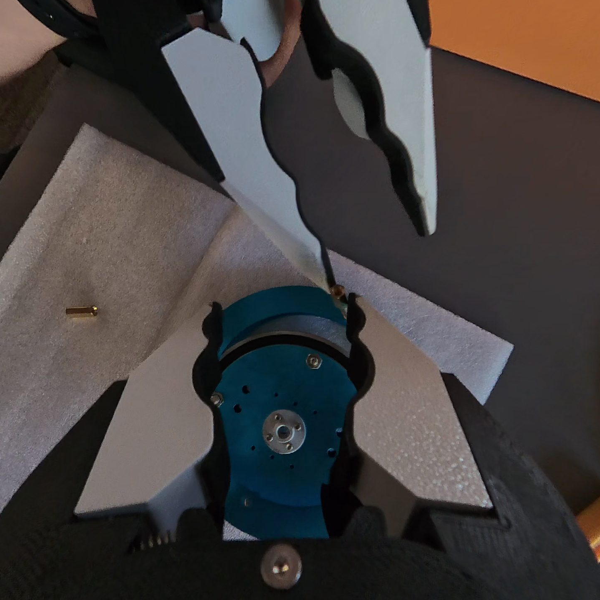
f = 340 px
how far is the spot at (x=423, y=166) from the spot at (x=92, y=342) in real life
Reply in plain English.
Answer:
The distance separating the spot at (x=92, y=342) and the spot at (x=423, y=166) is roughly 190 millimeters.
What depth does the camera see the spot at (x=423, y=166) at? Reply in plain English.
Answer:
The depth of the spot at (x=423, y=166) is 135 millimeters.
Distance, the spot at (x=477, y=108) to the spot at (x=178, y=372)? Reply in plain English.
Answer:
The 3D distance between the spot at (x=477, y=108) and the spot at (x=178, y=372) comes to 221 millimeters.
